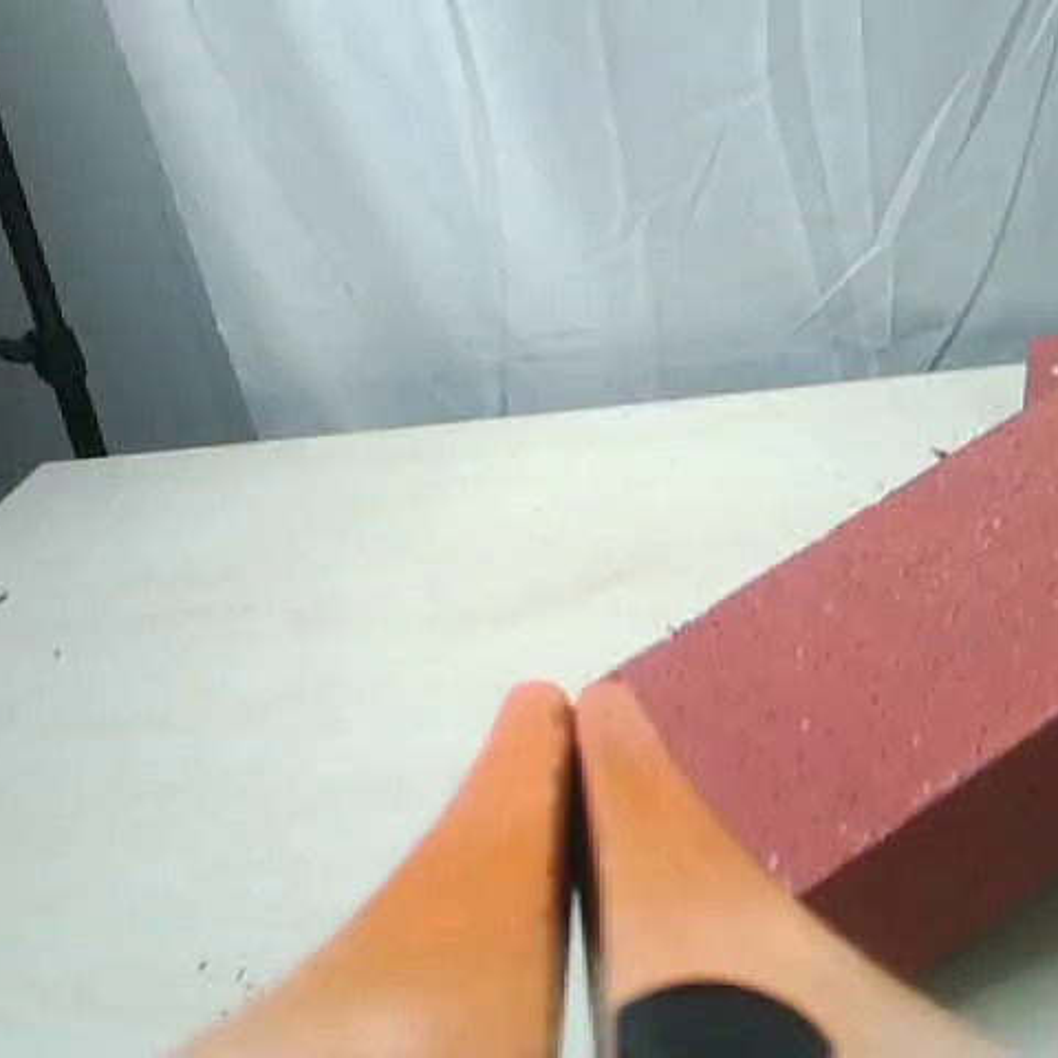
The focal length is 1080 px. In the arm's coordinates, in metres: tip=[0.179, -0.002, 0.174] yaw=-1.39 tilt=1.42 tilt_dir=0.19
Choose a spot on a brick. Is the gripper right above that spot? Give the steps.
Brick: at (948, 695)
Going straight down, the gripper lands: below the picture
Error right in the picture: about 0.093 m
Error up in the picture: about 0.138 m
Picture right, in the arm's axes = (cos(yaw), sin(yaw)) = (cos(-1.39), sin(-1.39)) = (0.180, -0.984)
Picture up, in the arm's axes = (-sin(yaw), cos(yaw)) = (0.984, 0.180)
Move = error right * picture right + error up * picture up = 0.093 * (0.180, -0.984) + 0.138 * (0.984, 0.180) = (0.153, -0.067) m
Goal = tip + move = (0.179, -0.002) + (0.153, -0.067) = (0.332, -0.069) m
Distance to move = sqrt(0.153^2 + (-0.067)^2) = 0.167 m
Lined up (within 0.02 m)? 0.167 >= 0.02, so no
